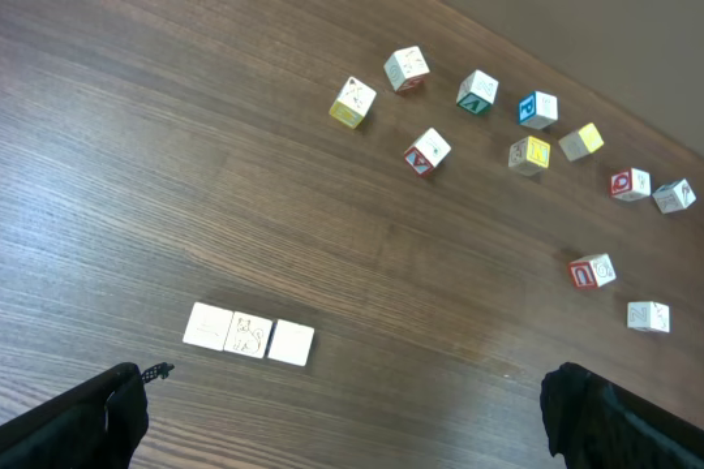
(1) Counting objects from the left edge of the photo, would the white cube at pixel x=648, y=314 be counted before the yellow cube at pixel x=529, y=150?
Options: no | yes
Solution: no
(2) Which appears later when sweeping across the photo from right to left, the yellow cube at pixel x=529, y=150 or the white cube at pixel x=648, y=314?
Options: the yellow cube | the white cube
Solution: the yellow cube
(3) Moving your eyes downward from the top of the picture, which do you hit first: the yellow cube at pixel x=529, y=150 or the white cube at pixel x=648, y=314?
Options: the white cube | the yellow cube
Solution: the yellow cube
